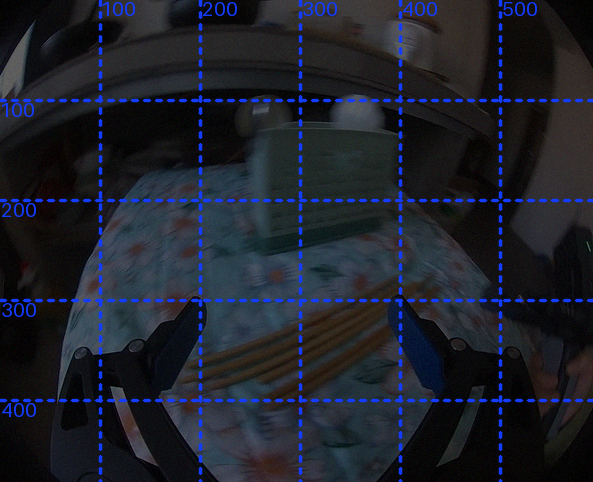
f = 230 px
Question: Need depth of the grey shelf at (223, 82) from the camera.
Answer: About 32.0 cm

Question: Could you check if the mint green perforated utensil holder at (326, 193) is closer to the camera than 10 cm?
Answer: No

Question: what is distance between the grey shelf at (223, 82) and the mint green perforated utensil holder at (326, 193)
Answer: About 28.8 cm

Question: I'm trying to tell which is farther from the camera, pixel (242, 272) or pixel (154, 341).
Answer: Pixel (242, 272)

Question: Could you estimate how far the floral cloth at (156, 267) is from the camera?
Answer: About 20.5 cm

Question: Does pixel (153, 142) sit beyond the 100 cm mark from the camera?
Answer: No

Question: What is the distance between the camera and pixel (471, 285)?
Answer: About 25.2 cm

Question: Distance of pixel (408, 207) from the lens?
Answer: About 39.5 cm

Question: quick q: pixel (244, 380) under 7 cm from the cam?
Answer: No

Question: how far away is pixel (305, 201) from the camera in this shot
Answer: About 24.4 cm

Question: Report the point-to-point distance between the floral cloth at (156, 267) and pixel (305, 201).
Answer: About 17.6 cm

